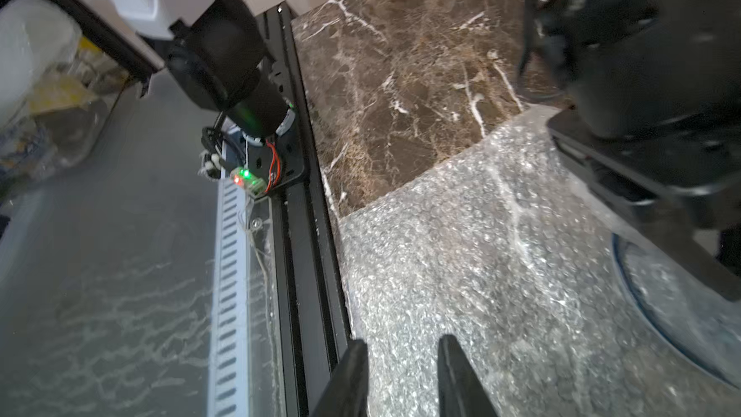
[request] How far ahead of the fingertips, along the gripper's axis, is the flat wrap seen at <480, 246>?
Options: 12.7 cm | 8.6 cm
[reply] 12.7 cm
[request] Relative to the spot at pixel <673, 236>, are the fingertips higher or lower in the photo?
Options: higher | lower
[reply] lower
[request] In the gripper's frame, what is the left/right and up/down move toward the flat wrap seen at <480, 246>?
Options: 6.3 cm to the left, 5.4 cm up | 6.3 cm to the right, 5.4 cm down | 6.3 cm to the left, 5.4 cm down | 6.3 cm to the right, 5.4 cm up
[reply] 6.3 cm to the right, 5.4 cm down
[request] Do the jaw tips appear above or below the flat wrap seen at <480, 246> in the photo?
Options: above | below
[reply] below
